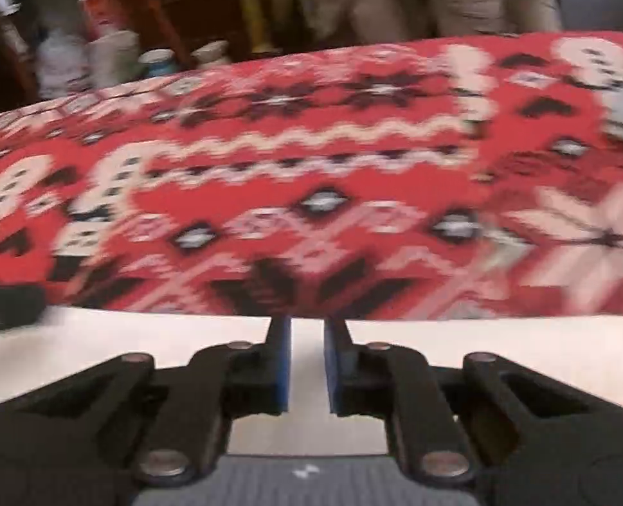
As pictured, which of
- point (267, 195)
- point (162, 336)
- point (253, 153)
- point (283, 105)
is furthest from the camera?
point (283, 105)

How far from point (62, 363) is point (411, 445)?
0.20m

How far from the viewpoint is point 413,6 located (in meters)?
1.01

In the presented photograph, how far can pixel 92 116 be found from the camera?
41.7cm

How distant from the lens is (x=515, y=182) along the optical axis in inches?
9.44

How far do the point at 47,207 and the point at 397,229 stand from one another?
25.9 centimetres

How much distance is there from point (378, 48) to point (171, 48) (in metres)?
1.56

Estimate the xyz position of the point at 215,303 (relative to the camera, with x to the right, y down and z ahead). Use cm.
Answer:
(-4.6, 2.5, 22.8)

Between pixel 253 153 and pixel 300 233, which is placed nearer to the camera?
pixel 300 233

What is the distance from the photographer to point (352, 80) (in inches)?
14.04

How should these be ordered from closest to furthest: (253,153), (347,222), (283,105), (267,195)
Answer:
(347,222) < (267,195) < (253,153) < (283,105)

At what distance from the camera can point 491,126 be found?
0.910 feet

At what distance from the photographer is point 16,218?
1.050 ft

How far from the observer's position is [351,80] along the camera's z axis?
14.04 inches

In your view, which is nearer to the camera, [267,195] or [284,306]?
[284,306]

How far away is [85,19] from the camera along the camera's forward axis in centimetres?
175.5

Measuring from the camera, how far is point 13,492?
4.4 cm

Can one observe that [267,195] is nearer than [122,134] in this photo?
Yes

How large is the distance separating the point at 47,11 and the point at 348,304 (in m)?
2.45

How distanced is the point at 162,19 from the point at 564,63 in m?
1.55

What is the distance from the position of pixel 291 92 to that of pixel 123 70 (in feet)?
5.54

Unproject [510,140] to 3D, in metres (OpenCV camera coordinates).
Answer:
(0.121, -0.066, 0.264)

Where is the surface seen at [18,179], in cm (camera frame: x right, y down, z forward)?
(-26.1, -6.1, 36.5)
